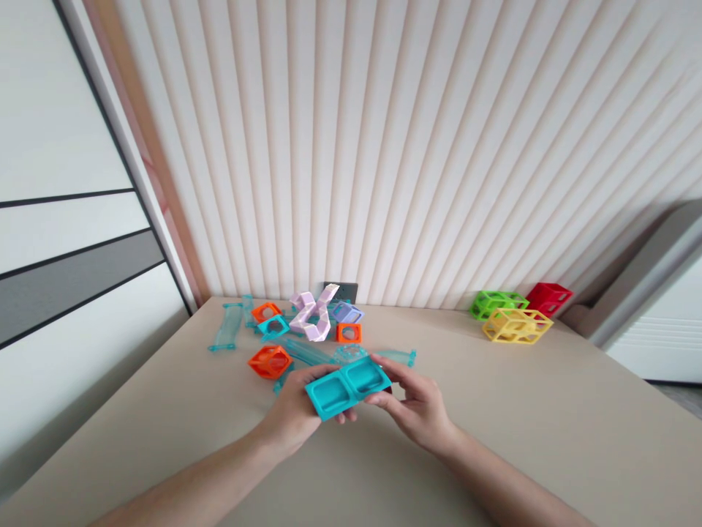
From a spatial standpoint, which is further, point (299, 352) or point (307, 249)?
point (307, 249)

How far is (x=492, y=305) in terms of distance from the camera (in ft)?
1.952

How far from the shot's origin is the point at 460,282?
1.956ft

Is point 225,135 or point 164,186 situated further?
point 164,186

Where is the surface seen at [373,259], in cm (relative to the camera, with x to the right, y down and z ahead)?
(5.1, -1.2, 54.8)

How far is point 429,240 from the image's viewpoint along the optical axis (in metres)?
0.512

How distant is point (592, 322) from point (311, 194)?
77.8 centimetres

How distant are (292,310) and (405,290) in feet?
0.971

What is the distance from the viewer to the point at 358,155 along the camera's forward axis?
0.393 meters

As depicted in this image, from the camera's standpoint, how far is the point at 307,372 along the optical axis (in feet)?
1.002

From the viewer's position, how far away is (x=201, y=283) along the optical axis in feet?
1.955

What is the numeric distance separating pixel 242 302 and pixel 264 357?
8.52 inches

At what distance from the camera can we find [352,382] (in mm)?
276

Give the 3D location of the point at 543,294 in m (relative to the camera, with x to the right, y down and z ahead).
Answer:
(0.461, 0.098, 0.599)

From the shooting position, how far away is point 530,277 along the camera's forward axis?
593 millimetres

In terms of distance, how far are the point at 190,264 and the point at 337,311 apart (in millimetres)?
413

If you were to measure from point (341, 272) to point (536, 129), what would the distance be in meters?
0.486

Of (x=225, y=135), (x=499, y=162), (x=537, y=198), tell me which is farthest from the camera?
(x=537, y=198)

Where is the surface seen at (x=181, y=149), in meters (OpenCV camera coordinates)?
(-0.305, -0.271, 0.371)

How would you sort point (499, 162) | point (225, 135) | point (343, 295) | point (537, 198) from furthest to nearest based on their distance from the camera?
point (343, 295) > point (537, 198) > point (499, 162) > point (225, 135)

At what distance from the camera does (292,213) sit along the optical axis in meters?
0.463

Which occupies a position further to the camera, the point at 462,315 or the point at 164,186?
the point at 462,315

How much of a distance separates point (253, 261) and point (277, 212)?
0.183 m
